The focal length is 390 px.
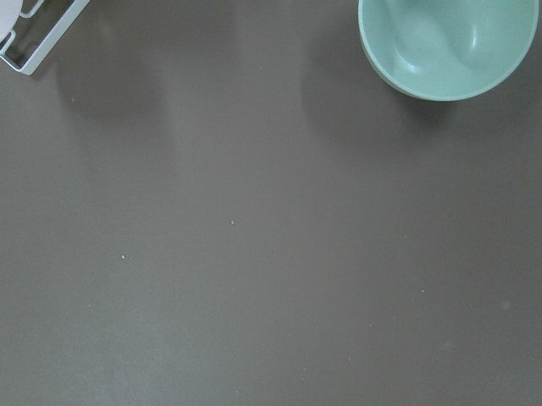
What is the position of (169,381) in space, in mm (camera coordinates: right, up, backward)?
(-100, -173, -387)

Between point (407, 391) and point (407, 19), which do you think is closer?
point (407, 19)

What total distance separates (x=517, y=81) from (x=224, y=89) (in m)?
0.265

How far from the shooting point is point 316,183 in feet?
1.198

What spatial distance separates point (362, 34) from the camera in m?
0.299

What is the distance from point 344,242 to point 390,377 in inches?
5.48

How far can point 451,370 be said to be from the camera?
0.375 meters

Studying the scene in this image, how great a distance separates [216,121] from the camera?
36.4cm

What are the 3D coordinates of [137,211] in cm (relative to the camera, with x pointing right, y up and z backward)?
(-12.7, -0.5, -37.4)

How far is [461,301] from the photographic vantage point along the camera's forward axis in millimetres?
369

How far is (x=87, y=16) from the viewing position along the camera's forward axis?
361 millimetres

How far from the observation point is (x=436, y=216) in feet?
1.192

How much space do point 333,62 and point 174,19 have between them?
14.9 centimetres

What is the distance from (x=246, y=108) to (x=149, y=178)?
0.112 m

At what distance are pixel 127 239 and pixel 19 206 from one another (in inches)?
4.30

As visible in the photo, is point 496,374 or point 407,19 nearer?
point 407,19

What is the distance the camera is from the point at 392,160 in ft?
1.184

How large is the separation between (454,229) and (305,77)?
196mm

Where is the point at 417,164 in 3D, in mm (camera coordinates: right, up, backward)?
(134, 37, -360)

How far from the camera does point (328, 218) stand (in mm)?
367
